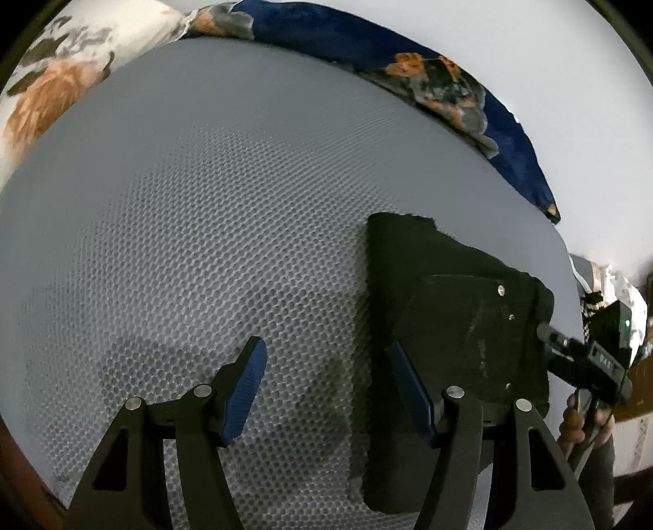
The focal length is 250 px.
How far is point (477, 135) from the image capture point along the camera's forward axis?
37.6 cm

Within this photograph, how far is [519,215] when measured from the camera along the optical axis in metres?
0.391

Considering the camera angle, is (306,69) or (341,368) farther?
(306,69)

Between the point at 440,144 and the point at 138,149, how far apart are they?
1.372 feet

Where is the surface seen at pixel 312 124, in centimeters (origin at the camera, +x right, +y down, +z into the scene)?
(-1.6, -16.6, 24.1)

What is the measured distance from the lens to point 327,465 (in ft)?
0.424

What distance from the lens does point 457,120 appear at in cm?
36.6

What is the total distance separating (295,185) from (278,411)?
6.69 inches

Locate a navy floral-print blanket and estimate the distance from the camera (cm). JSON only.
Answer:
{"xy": [441, 78], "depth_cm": 31.4}

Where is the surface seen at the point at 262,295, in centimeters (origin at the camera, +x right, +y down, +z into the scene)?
(-4.2, 1.3, 15.8)

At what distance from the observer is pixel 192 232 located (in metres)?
0.155

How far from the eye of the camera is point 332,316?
17.1cm

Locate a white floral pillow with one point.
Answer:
[53, 73]

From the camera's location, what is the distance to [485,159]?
1.389 feet

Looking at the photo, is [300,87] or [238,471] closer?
[238,471]

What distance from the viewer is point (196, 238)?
0.508 feet

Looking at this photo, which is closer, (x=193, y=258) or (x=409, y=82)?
(x=193, y=258)

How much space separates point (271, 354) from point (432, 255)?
138 millimetres

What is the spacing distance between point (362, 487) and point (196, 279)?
0.183 metres
